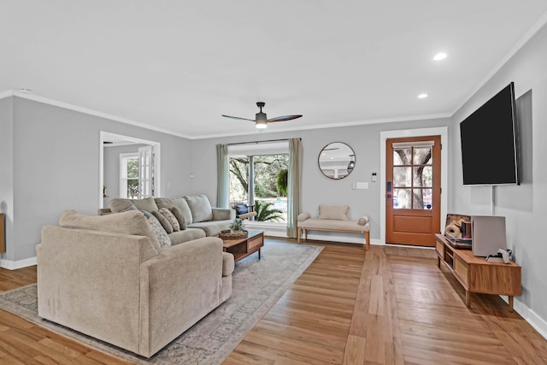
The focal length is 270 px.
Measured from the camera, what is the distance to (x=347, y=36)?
2.30m

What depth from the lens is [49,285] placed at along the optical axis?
2203mm

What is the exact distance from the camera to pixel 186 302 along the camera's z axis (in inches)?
81.0

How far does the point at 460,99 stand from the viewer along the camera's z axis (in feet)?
13.2

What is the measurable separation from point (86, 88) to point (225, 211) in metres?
3.21

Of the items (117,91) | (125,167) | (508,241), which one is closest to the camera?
(508,241)

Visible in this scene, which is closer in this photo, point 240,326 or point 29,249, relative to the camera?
point 240,326

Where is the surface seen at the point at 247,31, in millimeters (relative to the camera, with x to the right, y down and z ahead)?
(-216, -1252, 2215)

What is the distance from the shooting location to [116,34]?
7.36 ft

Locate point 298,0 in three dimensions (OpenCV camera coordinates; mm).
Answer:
(174, -1258, 1849)

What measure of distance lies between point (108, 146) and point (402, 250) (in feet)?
26.4

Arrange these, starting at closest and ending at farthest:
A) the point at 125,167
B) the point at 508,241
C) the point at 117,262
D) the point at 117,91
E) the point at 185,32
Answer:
the point at 117,262 < the point at 185,32 < the point at 508,241 < the point at 117,91 < the point at 125,167

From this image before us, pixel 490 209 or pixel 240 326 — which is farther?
pixel 490 209

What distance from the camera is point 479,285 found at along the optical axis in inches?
98.3

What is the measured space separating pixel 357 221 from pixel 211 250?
345 cm

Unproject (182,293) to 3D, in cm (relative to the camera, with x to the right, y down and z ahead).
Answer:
(-68, 83, 200)

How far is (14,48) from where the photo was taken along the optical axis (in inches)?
97.3

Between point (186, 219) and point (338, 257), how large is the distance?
2854mm

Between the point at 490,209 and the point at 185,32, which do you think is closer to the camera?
the point at 185,32

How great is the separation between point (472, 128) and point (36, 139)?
5973 mm

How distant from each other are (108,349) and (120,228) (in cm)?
85

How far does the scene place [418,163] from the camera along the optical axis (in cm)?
502

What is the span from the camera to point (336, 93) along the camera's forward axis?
3.73 metres
